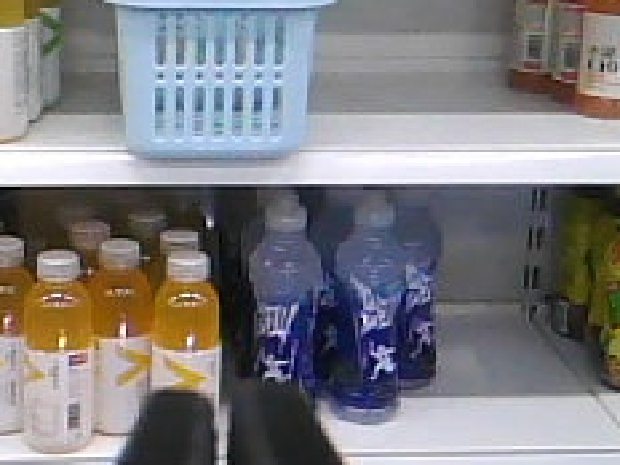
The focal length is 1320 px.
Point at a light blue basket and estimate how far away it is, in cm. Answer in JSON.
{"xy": [217, 38], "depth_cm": 108.1}
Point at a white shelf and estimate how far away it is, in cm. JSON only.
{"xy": [444, 132], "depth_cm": 123.8}
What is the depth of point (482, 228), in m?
1.57
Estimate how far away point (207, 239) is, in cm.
135.0
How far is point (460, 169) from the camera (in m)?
1.17
